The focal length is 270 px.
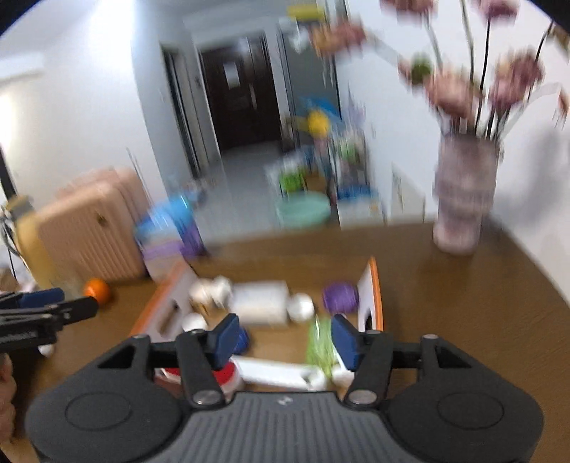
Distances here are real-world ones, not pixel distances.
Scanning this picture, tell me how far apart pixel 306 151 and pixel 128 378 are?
9.526ft

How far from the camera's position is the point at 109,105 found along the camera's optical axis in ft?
6.373

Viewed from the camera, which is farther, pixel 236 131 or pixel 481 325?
pixel 236 131

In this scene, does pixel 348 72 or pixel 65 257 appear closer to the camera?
pixel 65 257

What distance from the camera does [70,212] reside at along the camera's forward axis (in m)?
0.419

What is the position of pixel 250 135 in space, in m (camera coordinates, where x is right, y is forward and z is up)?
(-0.630, 4.209, 2.105)

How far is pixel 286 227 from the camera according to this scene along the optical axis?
1.992 m

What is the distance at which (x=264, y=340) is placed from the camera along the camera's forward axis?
0.379m

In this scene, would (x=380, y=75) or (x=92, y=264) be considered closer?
(x=92, y=264)

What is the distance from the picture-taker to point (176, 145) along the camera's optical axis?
9.631 ft

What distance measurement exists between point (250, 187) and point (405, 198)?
2107 millimetres

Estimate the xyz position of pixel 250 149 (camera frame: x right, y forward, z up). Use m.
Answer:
(-0.642, 4.366, 1.887)

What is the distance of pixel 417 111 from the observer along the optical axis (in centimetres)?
88.8

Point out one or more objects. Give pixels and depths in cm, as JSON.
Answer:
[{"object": "purple jar", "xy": [340, 297], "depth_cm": 40.1}, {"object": "white round jar", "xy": [301, 307], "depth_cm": 40.3}, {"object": "white box", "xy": [260, 303], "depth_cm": 38.9}]

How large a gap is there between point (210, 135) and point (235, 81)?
103.7 centimetres

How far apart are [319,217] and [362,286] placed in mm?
1551

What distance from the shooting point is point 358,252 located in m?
0.520

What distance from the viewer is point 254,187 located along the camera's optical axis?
9.801 feet
